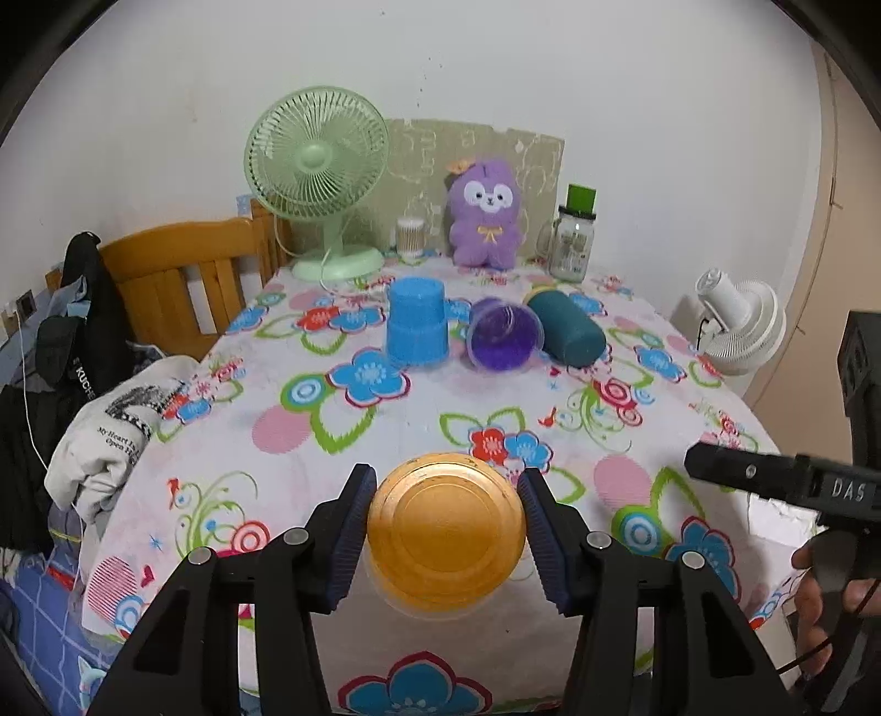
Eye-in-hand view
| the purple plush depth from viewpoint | 21.7 inches. |
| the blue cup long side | 3.5 inches. |
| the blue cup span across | 2.3 inches. |
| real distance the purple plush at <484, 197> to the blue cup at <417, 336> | 15.3 inches. |
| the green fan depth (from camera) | 14.2 inches. |
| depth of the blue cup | 12.7 inches. |
